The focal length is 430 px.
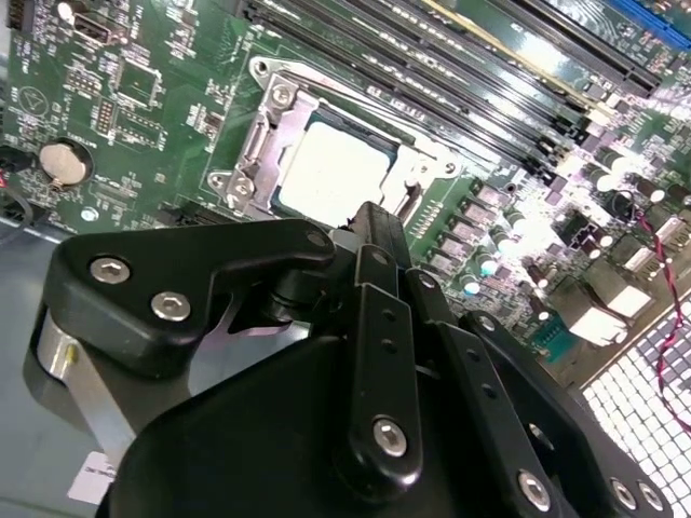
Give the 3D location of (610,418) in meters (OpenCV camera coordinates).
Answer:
(0.128, 0.078, 0.202)

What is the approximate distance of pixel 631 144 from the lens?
194mm

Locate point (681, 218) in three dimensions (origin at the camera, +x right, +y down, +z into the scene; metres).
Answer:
(0.158, -0.017, 0.197)

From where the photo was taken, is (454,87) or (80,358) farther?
(454,87)

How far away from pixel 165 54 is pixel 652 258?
9.55 inches

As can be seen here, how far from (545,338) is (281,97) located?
19.6 centimetres

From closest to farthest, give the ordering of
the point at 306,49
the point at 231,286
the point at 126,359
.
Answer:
the point at 126,359
the point at 231,286
the point at 306,49

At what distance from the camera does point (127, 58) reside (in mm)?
178

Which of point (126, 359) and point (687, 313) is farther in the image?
point (687, 313)

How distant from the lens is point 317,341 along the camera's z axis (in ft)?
0.291

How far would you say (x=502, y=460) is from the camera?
0.069 m

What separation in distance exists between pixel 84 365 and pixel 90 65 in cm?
16.0

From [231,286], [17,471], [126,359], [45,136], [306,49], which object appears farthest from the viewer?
[45,136]

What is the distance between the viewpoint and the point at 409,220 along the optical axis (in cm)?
21.5

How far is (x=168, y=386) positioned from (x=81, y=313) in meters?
0.019

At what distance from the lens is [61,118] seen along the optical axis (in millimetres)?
191

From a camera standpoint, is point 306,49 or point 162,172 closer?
point 306,49

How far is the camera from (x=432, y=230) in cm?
21.7

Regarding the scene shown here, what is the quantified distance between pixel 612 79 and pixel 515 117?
4.0 centimetres

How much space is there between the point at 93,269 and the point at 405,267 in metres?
0.087

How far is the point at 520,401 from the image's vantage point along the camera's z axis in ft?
0.340

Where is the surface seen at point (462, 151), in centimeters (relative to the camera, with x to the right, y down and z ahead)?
(5.4, -4.8, 19.6)

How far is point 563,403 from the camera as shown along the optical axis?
0.100 meters
